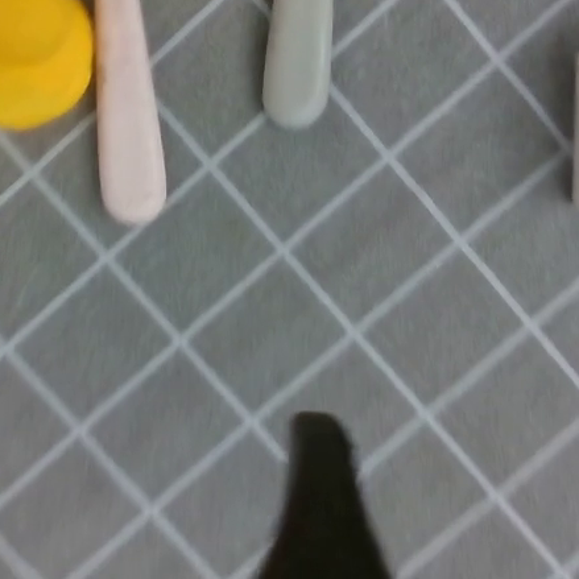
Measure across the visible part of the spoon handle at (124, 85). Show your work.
True size ≈ 2.1 cm
Opposite edges: (96, 87), (154, 83)
Apparent size = sqrt((154 - 96)^2 + (87 - 83)^2) = 58 px
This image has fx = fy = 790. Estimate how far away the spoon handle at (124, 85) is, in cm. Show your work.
Depth = focal length * true size / apparent size = 790 * 2.1 / 58 = 28.6 cm
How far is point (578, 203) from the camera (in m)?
0.29
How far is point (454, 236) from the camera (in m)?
0.29
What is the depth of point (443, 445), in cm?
30.2
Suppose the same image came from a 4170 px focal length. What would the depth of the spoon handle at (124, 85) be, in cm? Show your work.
Depth = focal length * true size / apparent size = 4170 * 2.1 / 58 = 151.0 cm
